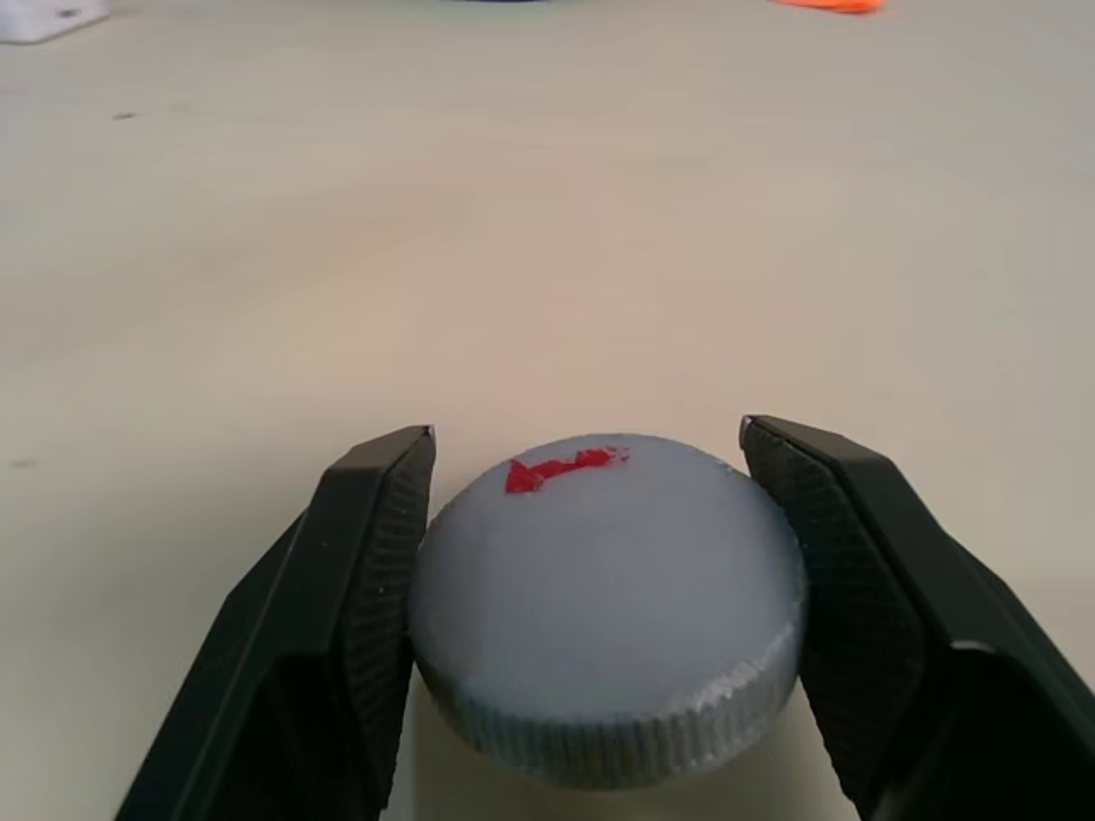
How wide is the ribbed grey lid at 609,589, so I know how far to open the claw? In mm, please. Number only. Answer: 43
